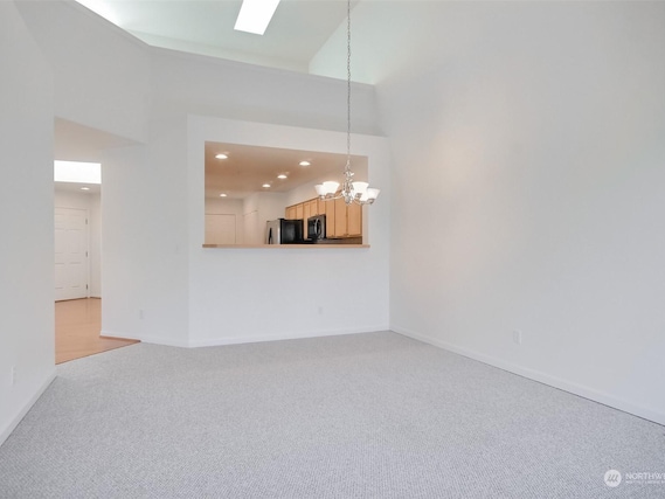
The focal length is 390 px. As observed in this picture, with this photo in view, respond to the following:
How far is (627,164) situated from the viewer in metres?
2.78

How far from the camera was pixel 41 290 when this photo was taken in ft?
9.73

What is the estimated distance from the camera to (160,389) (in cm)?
308

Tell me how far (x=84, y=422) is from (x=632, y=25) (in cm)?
449

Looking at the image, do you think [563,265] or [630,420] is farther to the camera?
[563,265]

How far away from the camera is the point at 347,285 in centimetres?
525

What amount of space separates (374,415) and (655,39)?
3.06 meters

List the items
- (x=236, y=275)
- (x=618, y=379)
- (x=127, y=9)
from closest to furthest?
(x=618, y=379) → (x=236, y=275) → (x=127, y=9)

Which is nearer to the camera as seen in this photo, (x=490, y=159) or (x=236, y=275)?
(x=490, y=159)

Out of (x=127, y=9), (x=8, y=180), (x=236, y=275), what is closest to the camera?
(x=8, y=180)

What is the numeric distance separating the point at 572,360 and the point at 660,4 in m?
2.50

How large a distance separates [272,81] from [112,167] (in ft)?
7.92

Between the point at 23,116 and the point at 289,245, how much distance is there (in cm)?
289

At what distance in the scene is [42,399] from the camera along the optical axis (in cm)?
286

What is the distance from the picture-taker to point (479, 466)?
202cm

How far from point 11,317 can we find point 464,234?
12.8 ft

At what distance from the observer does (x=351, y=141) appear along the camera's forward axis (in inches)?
204

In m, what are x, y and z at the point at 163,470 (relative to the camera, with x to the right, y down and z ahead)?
(-0.85, 1.11, 1.94)

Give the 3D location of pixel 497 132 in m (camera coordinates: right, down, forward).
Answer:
(1.57, -1.12, 3.81)

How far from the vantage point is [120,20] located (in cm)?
678

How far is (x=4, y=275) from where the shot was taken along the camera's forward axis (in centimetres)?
224

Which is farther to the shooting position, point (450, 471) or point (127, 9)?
point (127, 9)

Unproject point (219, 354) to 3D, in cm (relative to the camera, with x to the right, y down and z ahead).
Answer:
(-122, 113, 415)
